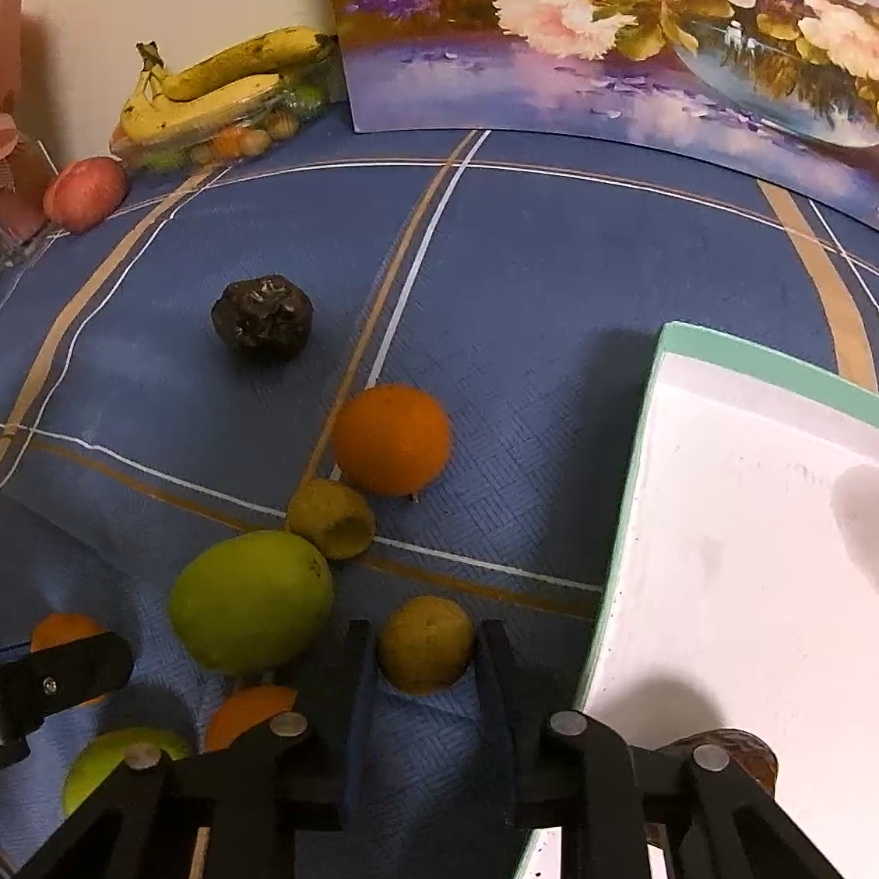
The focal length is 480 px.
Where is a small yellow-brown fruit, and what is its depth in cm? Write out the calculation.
Location: (425, 645)
Endpoints: (426, 595), (426, 695)
Size in pixels = 695 - 595 = 100 px
Actual size ≈ 2.5 cm
Depth = focal length × actual size / size in pixels = 480 × 2.5 / 100 = 12.0 cm
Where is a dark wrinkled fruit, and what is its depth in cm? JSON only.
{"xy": [261, 316], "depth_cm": 16.1}
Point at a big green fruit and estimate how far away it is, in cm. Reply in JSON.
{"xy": [250, 600], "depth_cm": 11.1}
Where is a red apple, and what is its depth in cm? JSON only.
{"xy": [85, 193], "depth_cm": 27.1}
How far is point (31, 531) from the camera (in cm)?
17.4
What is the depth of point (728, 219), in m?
0.18
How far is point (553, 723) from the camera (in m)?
0.08
